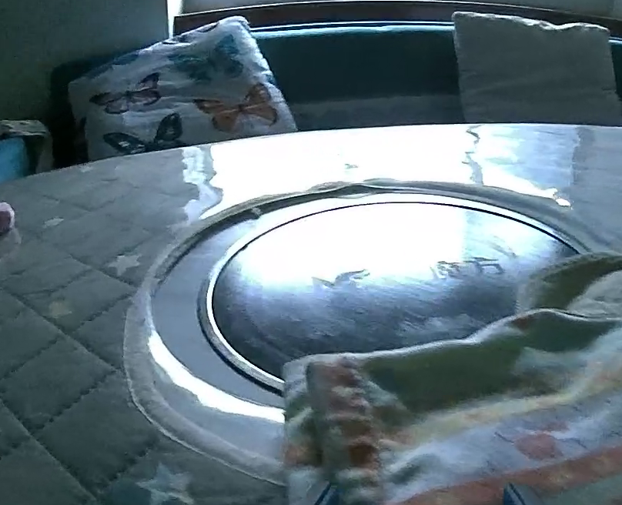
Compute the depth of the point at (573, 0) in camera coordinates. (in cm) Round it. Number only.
255
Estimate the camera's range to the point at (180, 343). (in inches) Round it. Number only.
11
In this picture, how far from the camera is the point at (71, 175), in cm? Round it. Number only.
59
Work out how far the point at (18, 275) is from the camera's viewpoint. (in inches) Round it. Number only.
15
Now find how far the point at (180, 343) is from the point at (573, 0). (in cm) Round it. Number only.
299
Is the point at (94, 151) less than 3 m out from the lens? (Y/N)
Y
